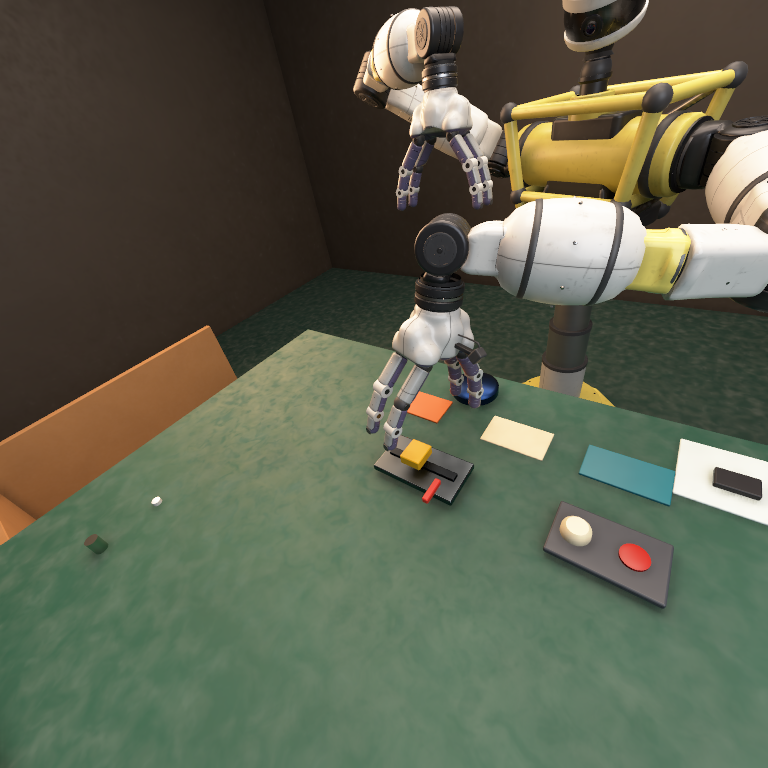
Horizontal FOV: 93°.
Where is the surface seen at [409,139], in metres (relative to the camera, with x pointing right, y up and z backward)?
(0.190, 1.821, -2.701)

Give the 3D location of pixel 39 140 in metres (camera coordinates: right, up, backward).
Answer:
(-1.897, 1.341, -1.997)

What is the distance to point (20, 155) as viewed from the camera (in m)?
1.955

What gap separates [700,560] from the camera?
0.537 m

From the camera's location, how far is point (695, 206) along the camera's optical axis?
2.010 metres

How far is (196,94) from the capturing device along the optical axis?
2.539m

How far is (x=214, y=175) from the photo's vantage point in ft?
9.089

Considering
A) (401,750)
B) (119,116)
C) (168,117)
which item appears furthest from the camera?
(168,117)

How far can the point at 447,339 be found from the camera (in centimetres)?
61.6

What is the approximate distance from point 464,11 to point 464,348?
2586mm

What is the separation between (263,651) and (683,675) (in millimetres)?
555

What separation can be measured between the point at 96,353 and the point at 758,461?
3197mm

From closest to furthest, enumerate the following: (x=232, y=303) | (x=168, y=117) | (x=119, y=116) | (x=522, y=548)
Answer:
(x=522, y=548), (x=119, y=116), (x=168, y=117), (x=232, y=303)

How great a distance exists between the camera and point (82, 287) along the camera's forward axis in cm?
230.8

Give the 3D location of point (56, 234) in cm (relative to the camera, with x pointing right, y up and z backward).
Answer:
(-194.0, 88.6, -214.8)

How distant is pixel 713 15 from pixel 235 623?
2838mm

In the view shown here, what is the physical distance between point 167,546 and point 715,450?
1.050m

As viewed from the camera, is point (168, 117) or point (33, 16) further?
point (168, 117)

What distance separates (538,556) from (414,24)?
1139 millimetres

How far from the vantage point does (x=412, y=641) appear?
0.517m

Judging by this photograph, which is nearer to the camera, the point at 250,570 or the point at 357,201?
the point at 250,570

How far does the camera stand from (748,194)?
600 mm

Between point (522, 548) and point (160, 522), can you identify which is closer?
point (522, 548)
